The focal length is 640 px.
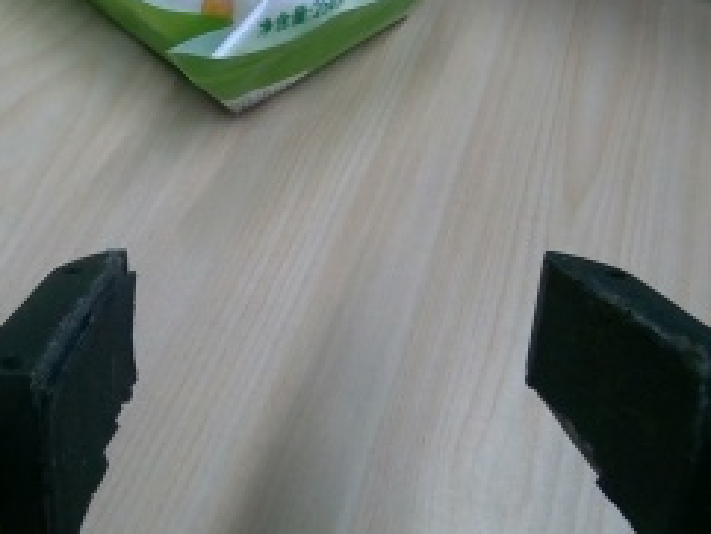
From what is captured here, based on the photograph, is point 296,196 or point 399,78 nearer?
point 296,196

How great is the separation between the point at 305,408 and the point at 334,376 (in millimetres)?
12

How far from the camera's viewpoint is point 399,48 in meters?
0.246

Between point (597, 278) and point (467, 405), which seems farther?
point (467, 405)

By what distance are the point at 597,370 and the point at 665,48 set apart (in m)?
0.236

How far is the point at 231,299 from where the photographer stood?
6.83 inches

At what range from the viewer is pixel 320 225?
193mm

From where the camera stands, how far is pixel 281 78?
20.7 cm

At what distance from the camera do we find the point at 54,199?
0.178 metres

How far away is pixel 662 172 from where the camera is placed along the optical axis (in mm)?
236

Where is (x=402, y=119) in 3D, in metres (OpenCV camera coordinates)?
(0.016, -0.051, 0.226)

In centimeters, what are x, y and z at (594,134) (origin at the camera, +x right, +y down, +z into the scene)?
(8.5, -4.8, 24.0)

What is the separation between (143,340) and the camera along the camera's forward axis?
16.2cm

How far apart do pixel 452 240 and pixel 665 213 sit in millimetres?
77

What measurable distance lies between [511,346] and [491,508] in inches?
1.78

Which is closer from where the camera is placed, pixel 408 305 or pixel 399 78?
pixel 408 305

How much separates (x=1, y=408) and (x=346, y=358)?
0.372 ft

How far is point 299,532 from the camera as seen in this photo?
14.6cm

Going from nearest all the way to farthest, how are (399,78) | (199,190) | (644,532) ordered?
(644,532), (199,190), (399,78)

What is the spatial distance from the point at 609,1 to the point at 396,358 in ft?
0.683

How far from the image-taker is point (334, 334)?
0.175 m

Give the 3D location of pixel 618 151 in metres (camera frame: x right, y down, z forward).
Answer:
(0.092, -0.041, 0.238)

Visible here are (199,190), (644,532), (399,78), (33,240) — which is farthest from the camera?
(399,78)
